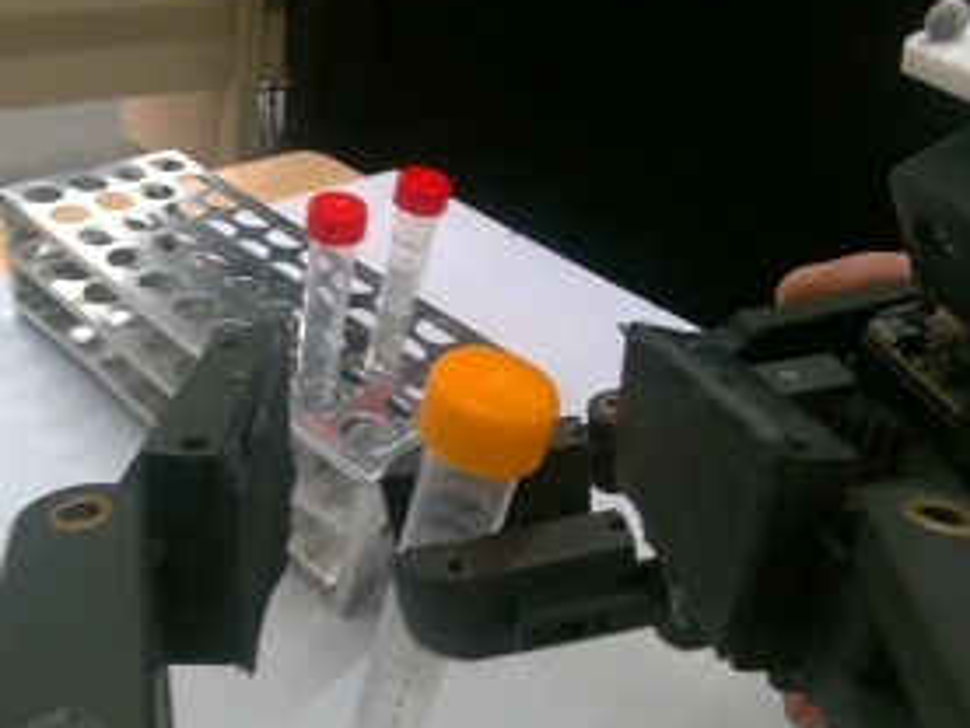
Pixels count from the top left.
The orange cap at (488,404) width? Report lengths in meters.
0.020 m
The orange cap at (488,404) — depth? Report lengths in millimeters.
113 mm
